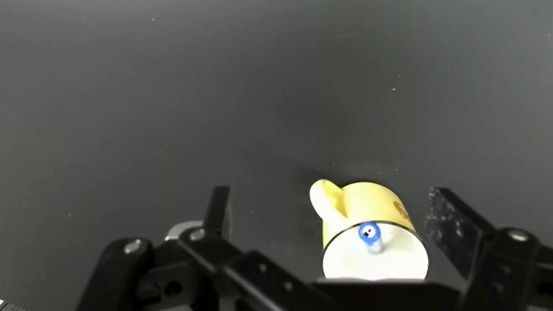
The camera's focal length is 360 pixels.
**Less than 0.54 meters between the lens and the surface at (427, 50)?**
yes

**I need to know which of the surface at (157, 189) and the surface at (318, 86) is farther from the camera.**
the surface at (157, 189)

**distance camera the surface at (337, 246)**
0.318 meters

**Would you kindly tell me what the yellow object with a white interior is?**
A mug.

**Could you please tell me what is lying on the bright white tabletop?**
The surface is actually dark, nearly black.

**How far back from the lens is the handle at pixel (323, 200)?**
0.329 meters

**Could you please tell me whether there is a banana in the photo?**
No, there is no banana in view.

